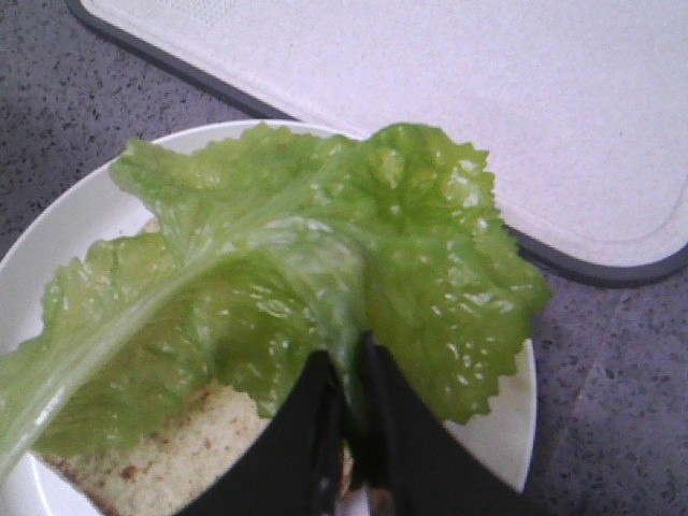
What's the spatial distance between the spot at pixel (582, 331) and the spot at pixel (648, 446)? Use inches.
1.6 in
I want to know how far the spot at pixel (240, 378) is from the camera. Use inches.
5.5 in
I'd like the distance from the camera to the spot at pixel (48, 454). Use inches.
5.8 in
